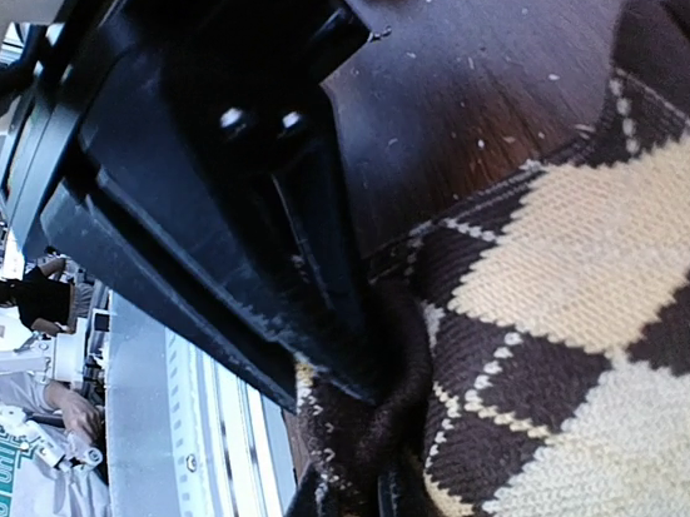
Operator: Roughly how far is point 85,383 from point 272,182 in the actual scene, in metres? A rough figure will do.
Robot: 0.91
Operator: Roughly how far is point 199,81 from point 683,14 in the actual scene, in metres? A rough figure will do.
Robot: 0.09
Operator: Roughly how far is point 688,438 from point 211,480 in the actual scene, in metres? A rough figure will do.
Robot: 0.20
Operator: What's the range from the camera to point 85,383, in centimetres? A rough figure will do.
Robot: 78
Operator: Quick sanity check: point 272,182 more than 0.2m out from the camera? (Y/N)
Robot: N
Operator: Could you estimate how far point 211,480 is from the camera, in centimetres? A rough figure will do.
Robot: 19
